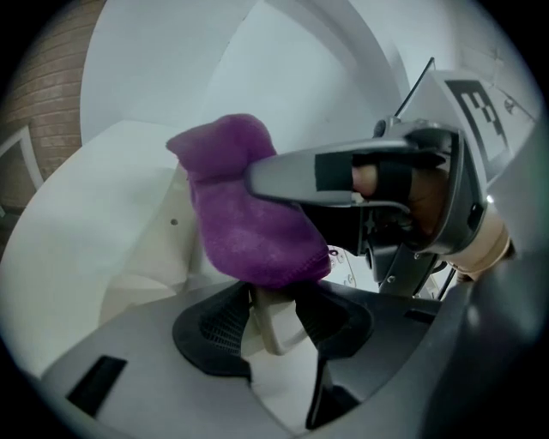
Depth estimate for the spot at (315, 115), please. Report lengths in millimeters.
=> 555 millimeters.
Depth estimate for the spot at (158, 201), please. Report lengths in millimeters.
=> 128 millimeters.
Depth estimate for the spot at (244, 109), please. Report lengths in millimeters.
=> 442 millimeters.
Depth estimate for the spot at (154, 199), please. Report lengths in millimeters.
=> 126 millimeters.
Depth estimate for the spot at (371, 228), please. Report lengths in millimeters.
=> 111 millimeters.
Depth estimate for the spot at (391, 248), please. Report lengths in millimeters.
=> 76 millimeters.
